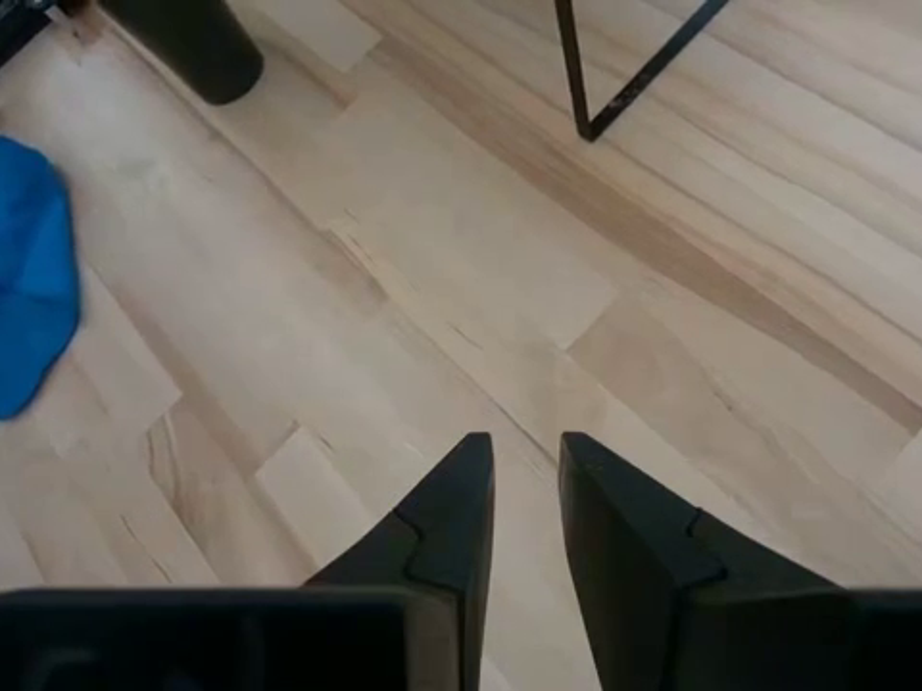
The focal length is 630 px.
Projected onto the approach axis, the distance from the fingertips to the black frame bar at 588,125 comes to 12 in.
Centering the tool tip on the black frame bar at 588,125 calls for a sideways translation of 2 in right.
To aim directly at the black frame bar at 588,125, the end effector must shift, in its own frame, up.
